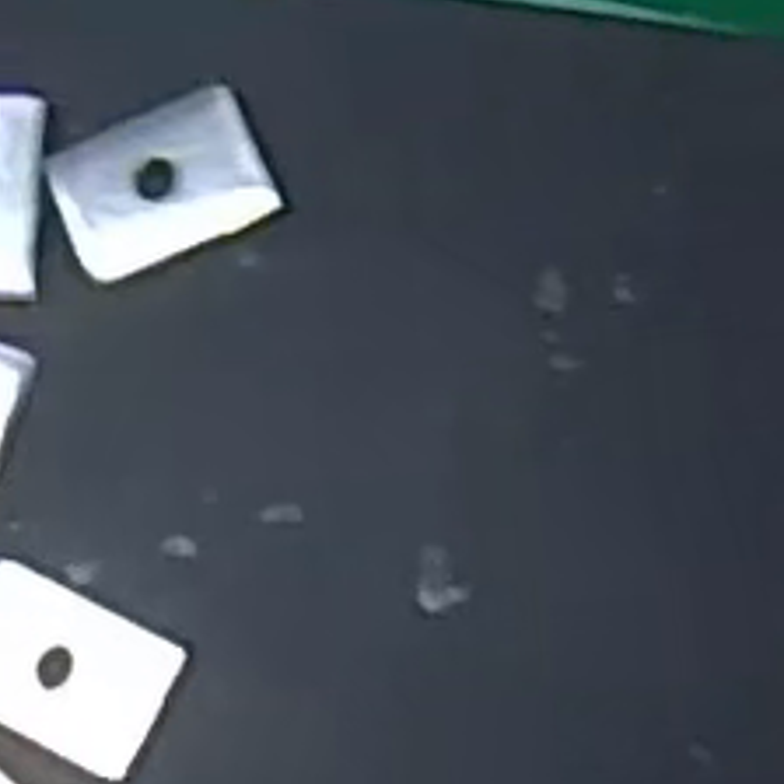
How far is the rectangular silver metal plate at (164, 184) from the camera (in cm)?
29.7
